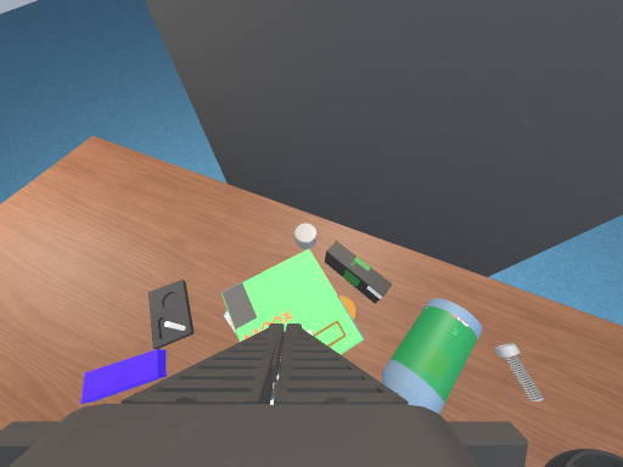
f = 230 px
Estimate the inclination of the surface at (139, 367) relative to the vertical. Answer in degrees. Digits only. 90
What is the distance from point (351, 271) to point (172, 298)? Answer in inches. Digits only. 10.6
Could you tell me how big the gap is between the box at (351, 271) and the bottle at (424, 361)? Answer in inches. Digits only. 2.0
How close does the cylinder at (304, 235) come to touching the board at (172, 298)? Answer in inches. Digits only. 7.3
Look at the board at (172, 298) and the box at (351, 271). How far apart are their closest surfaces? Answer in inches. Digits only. 8.5
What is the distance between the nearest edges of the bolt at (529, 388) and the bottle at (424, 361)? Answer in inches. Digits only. 1.6
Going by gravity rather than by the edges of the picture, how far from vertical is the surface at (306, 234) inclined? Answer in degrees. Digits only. 89
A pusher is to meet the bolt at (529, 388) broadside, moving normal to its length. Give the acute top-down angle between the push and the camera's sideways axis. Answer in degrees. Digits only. 17
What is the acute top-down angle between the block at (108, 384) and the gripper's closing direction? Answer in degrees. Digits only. 18
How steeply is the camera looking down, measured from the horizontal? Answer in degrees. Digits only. 61
